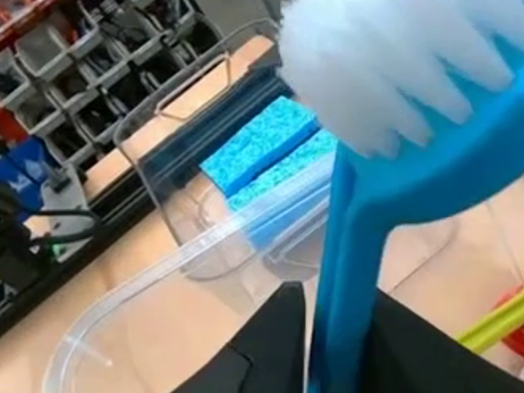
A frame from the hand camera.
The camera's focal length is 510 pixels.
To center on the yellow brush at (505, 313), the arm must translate right.
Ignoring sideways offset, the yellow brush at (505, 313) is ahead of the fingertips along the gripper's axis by 0.109 m.
